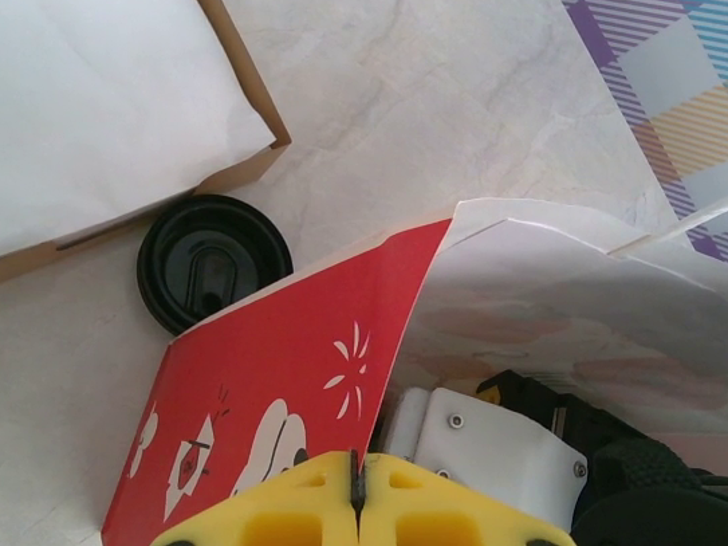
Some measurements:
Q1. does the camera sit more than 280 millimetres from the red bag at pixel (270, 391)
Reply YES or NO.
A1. NO

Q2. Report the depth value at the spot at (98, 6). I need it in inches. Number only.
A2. 11.6

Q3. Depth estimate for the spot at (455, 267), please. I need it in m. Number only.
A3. 0.165

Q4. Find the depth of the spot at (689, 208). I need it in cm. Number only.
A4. 69.9

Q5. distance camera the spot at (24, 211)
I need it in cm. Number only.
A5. 25.4

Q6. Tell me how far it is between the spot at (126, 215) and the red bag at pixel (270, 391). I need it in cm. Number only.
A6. 18.4

